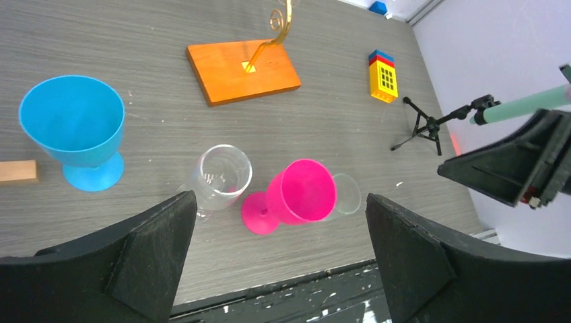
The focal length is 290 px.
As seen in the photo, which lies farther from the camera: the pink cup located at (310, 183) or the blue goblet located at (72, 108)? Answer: pink cup
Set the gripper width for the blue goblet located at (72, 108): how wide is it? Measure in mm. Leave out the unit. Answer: 85
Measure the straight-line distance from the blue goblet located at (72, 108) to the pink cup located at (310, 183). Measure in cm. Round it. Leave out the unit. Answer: 31
